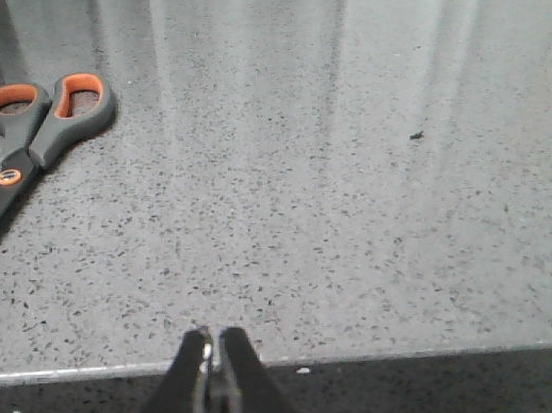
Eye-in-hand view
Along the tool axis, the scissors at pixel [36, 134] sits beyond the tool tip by 0.18 metres.
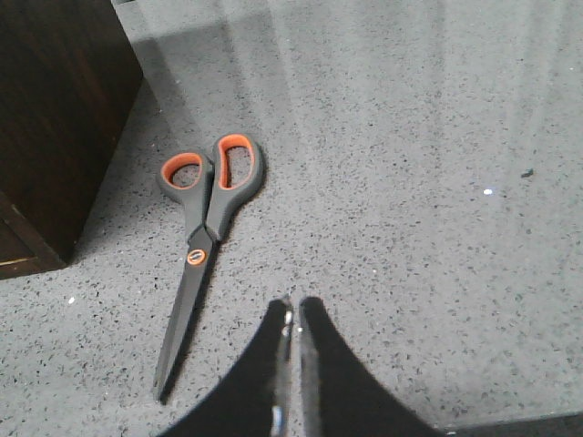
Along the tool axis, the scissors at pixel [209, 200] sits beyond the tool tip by 0.19 metres.
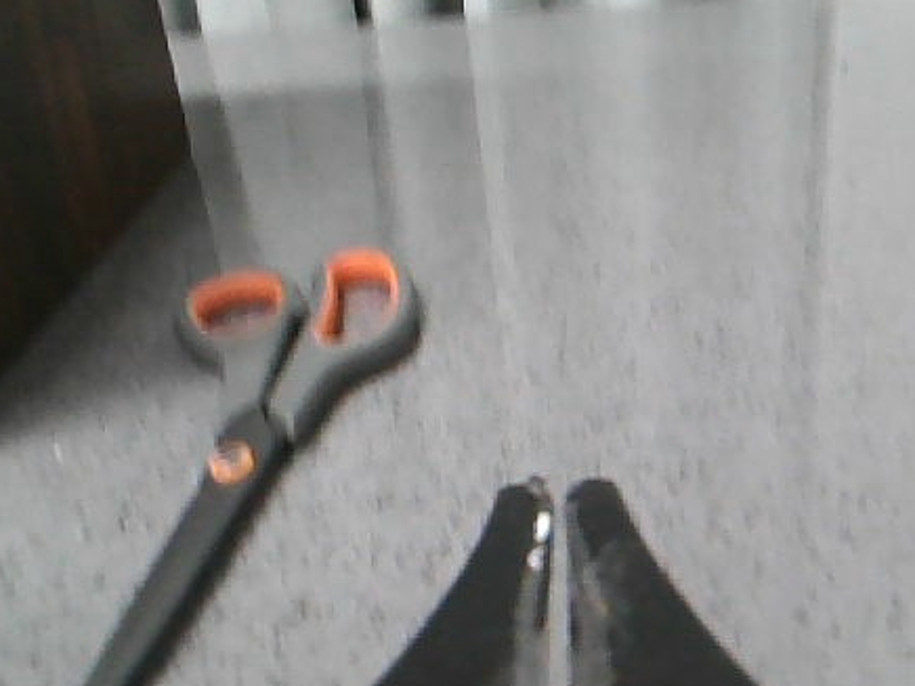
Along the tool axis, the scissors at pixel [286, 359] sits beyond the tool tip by 0.18 metres.
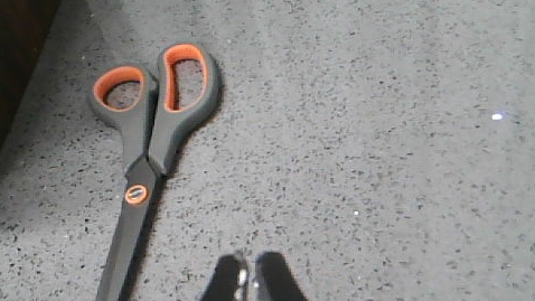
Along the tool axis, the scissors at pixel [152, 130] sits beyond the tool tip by 0.18 metres.
